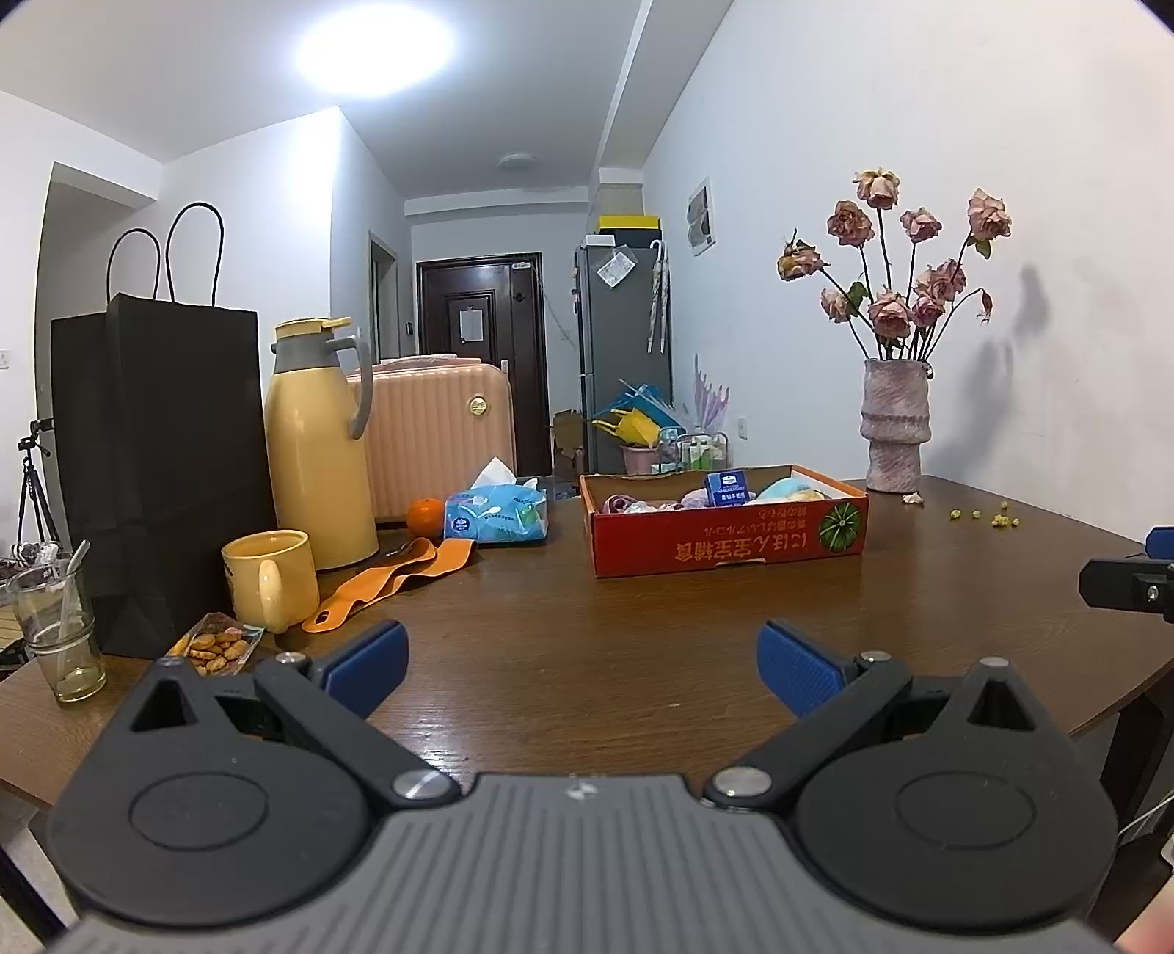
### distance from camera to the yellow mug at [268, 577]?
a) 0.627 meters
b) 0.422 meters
b

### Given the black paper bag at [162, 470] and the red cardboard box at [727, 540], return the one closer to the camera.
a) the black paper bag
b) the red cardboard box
a

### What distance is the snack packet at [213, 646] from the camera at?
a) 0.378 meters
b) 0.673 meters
a

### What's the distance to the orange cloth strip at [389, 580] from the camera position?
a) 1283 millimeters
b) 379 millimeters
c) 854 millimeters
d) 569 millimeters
d

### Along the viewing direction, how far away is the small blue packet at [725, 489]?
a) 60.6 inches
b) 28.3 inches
b

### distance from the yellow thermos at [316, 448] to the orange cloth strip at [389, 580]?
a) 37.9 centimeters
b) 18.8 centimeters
b

